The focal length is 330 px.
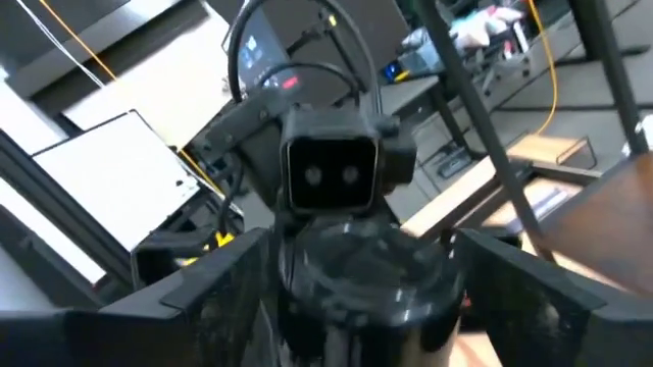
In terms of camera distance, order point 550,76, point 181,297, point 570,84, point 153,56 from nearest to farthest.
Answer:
1. point 181,297
2. point 570,84
3. point 550,76
4. point 153,56

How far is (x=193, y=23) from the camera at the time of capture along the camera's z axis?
3338 mm

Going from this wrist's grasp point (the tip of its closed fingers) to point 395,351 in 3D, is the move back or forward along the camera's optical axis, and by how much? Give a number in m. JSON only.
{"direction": "back", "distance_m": 0.032}

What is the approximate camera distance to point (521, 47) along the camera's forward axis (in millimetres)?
3523

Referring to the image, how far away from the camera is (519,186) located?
0.42 metres

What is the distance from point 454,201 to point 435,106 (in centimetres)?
211.7

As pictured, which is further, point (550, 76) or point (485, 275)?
point (550, 76)

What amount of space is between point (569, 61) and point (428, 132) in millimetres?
1397

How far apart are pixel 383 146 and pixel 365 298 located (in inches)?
3.68

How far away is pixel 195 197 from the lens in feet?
10.92

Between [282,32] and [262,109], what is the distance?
1.04 m

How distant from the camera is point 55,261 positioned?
2.44 m

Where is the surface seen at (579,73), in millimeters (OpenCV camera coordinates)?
(2044, -926, 2723)

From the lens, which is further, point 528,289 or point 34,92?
point 34,92

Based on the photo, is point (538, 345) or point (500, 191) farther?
point (500, 191)

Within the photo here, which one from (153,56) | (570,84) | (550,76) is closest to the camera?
(570,84)

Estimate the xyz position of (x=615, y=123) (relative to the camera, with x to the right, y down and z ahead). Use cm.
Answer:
(168.4, -36.6, 195.3)

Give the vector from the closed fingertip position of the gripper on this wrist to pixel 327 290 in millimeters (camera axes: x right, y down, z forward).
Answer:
(-12, 8, -27)

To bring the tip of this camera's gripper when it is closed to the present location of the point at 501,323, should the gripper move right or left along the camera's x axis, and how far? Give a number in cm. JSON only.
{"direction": "right", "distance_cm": 3.2}

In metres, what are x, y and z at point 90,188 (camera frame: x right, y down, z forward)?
(-2.124, 0.026, 2.863)

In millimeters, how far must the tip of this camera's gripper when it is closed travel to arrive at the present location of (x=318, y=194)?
63

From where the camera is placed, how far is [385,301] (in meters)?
0.08

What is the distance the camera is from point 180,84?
3377mm

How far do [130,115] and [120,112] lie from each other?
241 millimetres

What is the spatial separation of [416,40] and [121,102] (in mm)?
2893

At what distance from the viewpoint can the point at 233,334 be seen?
0.08m

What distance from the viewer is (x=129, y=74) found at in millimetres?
3278
